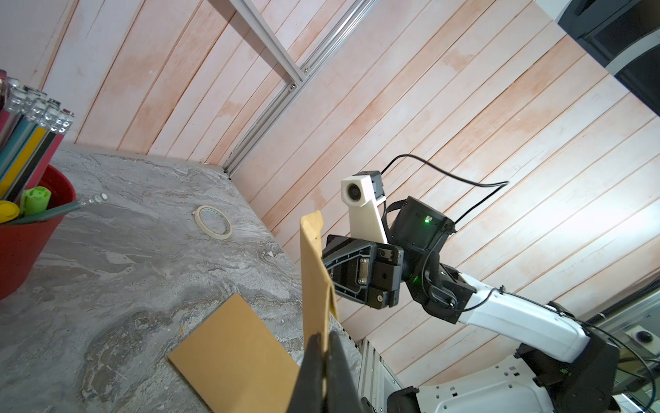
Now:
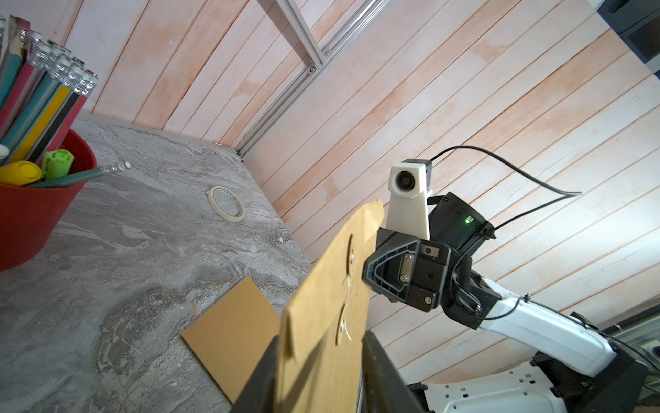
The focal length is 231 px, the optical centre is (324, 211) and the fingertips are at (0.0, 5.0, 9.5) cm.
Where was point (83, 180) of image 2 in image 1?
[61, 214]
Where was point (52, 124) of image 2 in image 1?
[29, 163]
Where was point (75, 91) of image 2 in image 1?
[52, 130]
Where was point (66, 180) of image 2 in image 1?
[45, 215]
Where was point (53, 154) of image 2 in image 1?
[31, 191]
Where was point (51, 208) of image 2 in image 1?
[30, 242]
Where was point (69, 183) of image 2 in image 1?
[48, 218]
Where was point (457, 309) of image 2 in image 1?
[433, 305]
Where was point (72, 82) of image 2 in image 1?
[48, 122]
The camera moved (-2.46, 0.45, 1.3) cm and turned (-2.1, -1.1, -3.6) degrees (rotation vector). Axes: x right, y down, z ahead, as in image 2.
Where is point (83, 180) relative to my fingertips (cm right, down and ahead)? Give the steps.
Same point in image 1: (61, 214)
Lens distortion: small
With the camera's turn undone = (61, 214) rotated by (2.1, 1.1, 3.6) degrees = (71, 190)
Shift in x = 71 - 83 = -12 px
Pixels from centre = 71 - 324 = -253 px
Depth = (focal length * move right - pixels from centre * move ahead) / shift = (231 * (-2.46) - (-253) * 1.3) / (-12) = (-568.26 - (-328.9)) / (-12) = -239.36 / (-12) = 19.9 cm
Right of the camera: about -20.8 cm
Down from the camera: about -2.5 cm
From the fingertips = (right, down, depth) - fingertips = (-20.8, -2.5, 19.9) - (0.0, 5.0, 9.5) = (-20.8, -7.5, 10.4) cm
If I closed now, would that point be between the fingertips? no
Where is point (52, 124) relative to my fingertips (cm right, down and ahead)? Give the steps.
Same point in image 1: (29, 163)
Lens distortion: small, but non-square pixels can throw off triangulation
Depth by eye: about 18.8 cm
Right of the camera: about -22.2 cm
Down from the camera: about -6.7 cm
From the fingertips = (right, down, depth) - fingertips = (-22.2, -6.7, 18.8) - (0.0, 5.0, 9.5) = (-22.2, -11.7, 9.3) cm
If I closed now, would that point be between the fingertips? no
